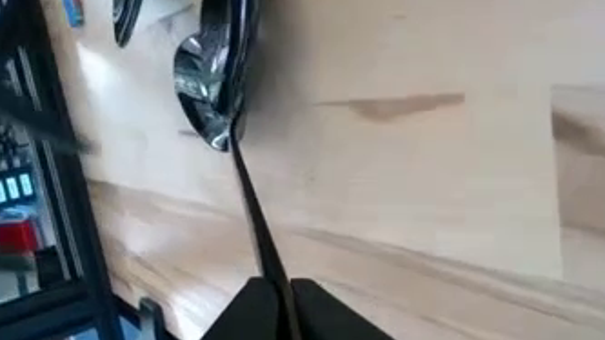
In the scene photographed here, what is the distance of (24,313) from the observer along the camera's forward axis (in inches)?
16.67

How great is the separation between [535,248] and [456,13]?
0.185ft

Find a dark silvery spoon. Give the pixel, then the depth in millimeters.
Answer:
(217,51), 203 millimeters

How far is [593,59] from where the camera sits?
12.1 centimetres

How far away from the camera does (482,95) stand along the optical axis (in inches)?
5.61

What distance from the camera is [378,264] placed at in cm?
18.6

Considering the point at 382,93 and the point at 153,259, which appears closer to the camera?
the point at 382,93

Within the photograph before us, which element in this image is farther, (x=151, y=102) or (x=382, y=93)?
(x=151, y=102)

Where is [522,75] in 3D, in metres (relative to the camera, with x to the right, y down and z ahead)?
(0.046, -0.020, 0.134)

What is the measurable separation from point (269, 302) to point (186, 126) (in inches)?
7.52

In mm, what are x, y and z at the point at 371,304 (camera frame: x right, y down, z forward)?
(22, 44, 195)

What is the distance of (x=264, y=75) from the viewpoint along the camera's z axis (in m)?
0.210

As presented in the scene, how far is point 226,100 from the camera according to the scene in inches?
8.16

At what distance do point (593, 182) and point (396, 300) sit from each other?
0.244ft

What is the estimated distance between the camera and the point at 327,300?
3.69 inches

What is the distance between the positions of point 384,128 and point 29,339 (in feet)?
1.204

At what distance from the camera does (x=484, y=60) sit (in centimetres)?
14.0
